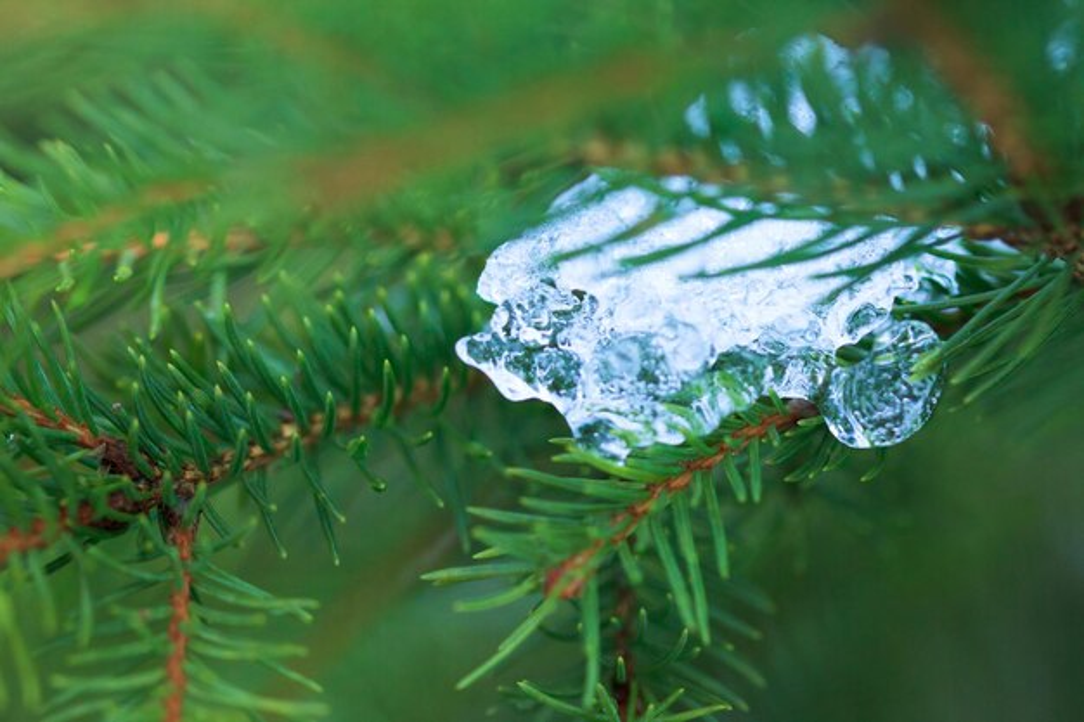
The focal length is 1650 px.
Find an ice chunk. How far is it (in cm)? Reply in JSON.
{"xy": [700, 317], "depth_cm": 29.0}
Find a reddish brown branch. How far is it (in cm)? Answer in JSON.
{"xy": [645, 506], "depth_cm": 26.1}
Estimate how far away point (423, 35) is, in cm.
25.9
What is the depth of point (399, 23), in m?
0.260
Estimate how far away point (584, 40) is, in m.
0.253
